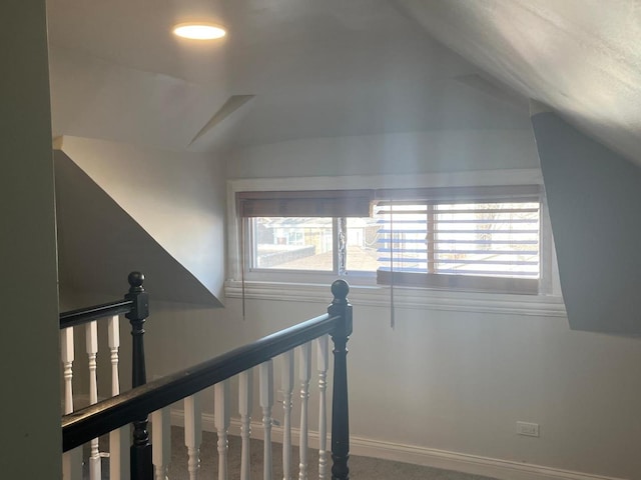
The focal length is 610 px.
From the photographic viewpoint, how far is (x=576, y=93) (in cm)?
123

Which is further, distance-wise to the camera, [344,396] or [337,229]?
[337,229]

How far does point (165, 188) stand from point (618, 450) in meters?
2.61

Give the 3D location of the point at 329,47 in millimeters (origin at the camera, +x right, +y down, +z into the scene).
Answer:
(26, -586, 1864)

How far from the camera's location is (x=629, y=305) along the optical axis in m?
2.55

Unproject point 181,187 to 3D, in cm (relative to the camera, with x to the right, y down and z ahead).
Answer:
(-76, -29, 335)

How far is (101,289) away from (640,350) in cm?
318

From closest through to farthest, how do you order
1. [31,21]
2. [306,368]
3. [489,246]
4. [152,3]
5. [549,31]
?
[31,21] < [549,31] < [152,3] < [306,368] < [489,246]

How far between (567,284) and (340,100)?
137 centimetres

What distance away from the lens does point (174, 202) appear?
331cm

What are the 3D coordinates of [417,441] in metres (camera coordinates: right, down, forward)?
(0.53, 1.11, 3.38)

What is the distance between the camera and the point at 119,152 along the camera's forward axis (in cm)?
289

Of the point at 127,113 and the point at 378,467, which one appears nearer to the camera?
the point at 127,113

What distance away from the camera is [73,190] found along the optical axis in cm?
292

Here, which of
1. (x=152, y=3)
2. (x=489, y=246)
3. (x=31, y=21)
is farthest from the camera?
(x=489, y=246)

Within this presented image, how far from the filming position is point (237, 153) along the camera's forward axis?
3688 mm

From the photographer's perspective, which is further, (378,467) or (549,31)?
(378,467)

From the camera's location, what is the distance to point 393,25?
1.66 m

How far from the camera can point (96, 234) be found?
11.0ft

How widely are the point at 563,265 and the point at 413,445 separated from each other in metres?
1.46

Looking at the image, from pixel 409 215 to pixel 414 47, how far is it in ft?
5.00

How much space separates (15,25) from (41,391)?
0.43 metres

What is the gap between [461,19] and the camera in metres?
1.26
